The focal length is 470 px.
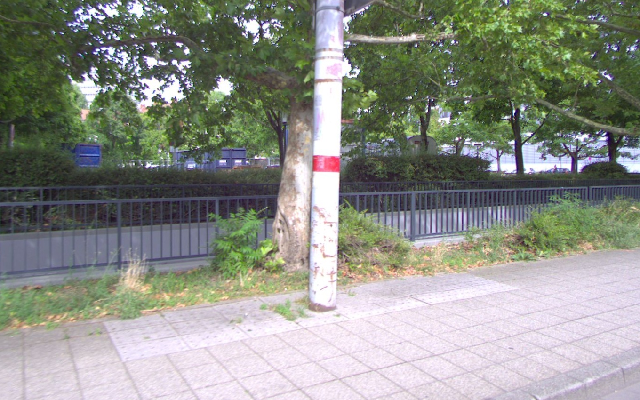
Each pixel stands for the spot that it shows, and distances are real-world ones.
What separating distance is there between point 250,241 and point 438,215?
9662 mm

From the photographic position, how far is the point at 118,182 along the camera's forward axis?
10.9 m

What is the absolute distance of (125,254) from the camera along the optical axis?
992 cm

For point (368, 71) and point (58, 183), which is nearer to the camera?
point (58, 183)

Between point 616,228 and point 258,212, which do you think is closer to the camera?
point 258,212

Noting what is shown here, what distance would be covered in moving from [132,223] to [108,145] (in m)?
58.8

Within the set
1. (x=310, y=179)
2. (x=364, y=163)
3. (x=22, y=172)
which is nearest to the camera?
(x=22, y=172)

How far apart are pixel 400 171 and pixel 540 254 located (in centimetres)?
824

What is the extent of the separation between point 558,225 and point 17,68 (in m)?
14.5

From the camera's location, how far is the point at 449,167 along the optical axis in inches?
668

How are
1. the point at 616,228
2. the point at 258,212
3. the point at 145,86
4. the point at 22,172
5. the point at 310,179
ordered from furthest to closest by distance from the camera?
1. the point at 310,179
2. the point at 145,86
3. the point at 22,172
4. the point at 616,228
5. the point at 258,212

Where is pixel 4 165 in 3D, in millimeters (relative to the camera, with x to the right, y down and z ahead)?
(-6823, -708, 9561)

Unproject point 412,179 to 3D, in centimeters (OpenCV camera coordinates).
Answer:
(300, -67, 1569)

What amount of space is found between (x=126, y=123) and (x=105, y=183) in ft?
7.48

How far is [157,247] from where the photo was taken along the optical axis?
10431mm

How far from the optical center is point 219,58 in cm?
566

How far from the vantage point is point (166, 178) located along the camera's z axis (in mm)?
11430

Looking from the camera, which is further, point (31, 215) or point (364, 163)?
point (364, 163)

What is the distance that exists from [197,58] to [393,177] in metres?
11.2

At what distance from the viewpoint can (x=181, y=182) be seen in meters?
11.4

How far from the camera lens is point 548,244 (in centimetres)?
788

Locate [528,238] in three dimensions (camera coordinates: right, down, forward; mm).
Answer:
(3353, 580, 7897)

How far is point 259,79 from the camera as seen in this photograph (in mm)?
6473
